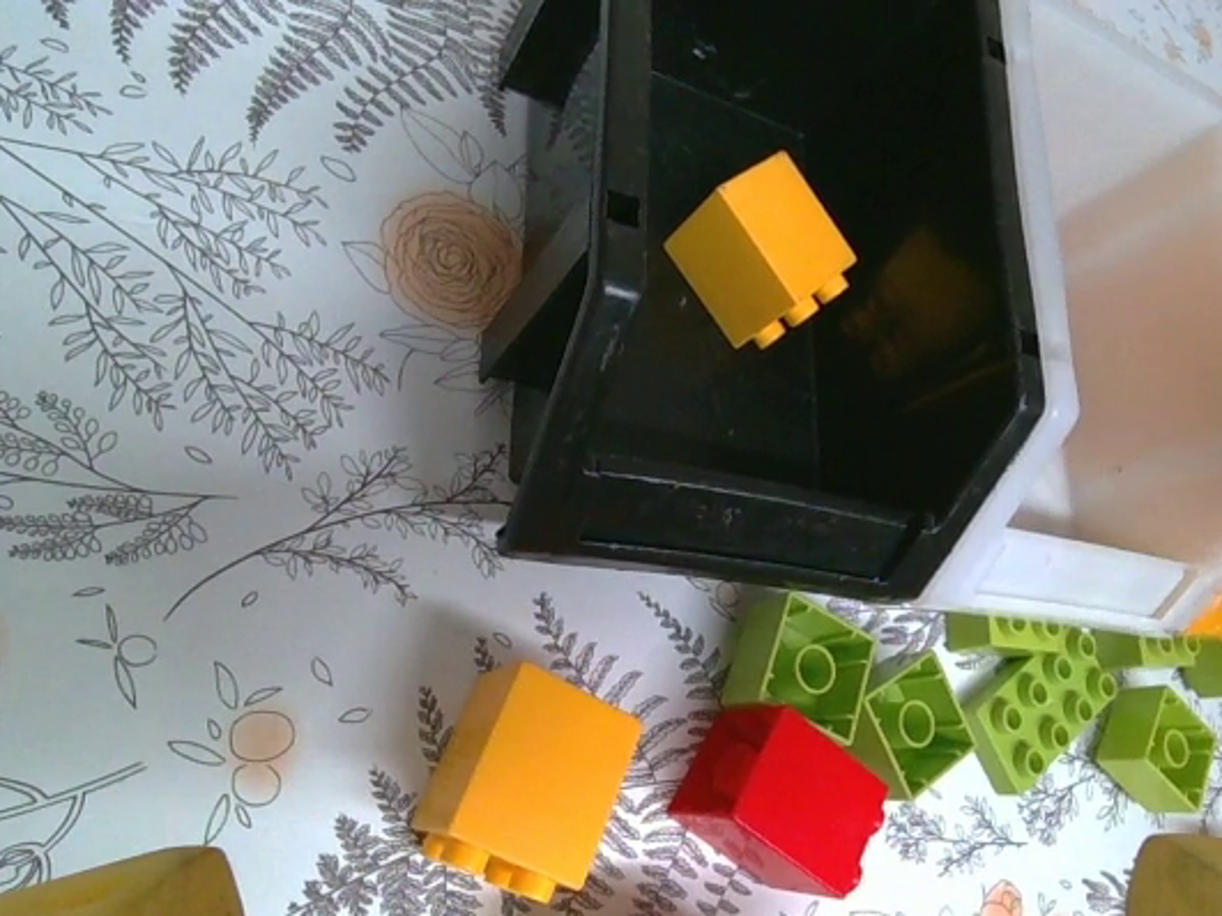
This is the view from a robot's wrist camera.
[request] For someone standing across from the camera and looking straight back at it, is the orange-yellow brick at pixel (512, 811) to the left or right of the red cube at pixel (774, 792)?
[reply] right
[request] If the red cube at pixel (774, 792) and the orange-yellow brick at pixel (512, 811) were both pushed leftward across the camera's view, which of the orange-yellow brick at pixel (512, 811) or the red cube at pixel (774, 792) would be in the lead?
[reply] the orange-yellow brick
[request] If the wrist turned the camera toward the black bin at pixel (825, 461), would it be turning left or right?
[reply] right
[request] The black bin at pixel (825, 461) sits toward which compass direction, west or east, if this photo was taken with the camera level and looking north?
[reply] east
